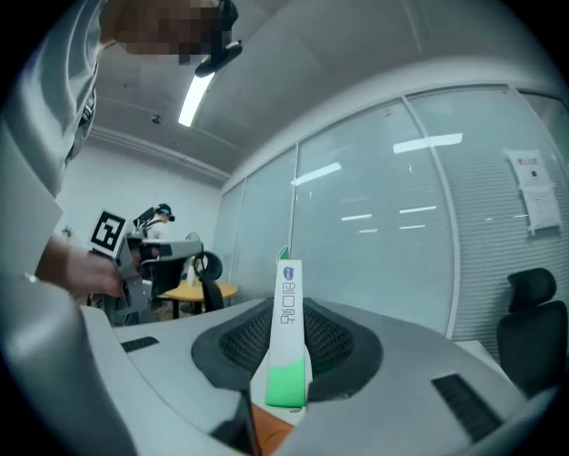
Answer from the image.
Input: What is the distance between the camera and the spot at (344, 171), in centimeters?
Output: 102.7 cm
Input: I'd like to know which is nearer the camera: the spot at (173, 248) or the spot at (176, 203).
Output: the spot at (173, 248)
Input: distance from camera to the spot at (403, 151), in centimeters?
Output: 70.3 cm
